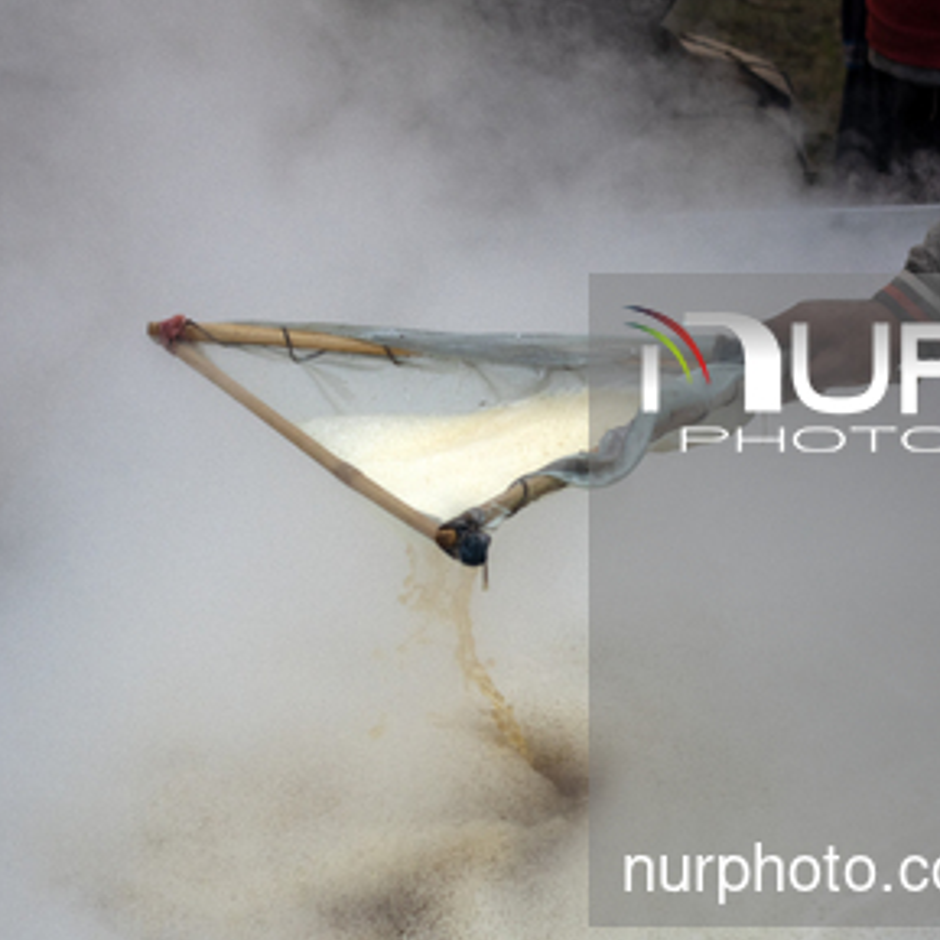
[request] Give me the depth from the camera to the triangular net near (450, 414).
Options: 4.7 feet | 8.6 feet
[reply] 4.7 feet
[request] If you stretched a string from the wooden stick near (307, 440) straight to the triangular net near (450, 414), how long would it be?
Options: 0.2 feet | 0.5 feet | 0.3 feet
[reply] 0.5 feet
